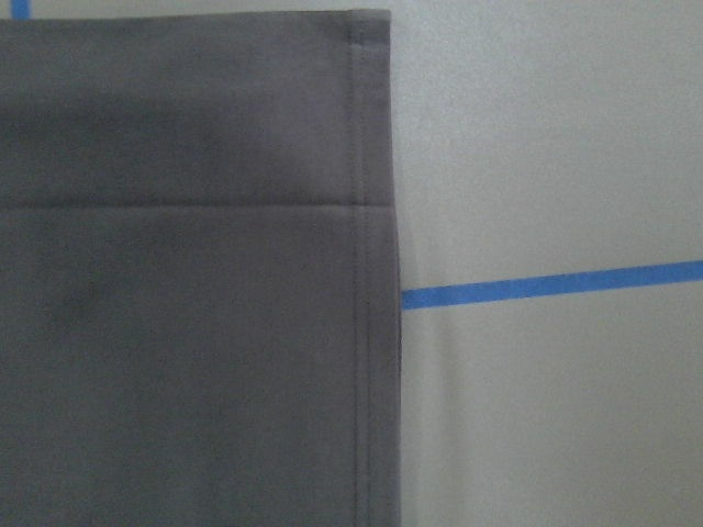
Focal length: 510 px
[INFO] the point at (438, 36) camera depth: 11 inches
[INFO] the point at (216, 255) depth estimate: 10 inches
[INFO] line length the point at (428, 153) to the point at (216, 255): 5 inches
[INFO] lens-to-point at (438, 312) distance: 10 inches
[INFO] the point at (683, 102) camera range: 10 inches
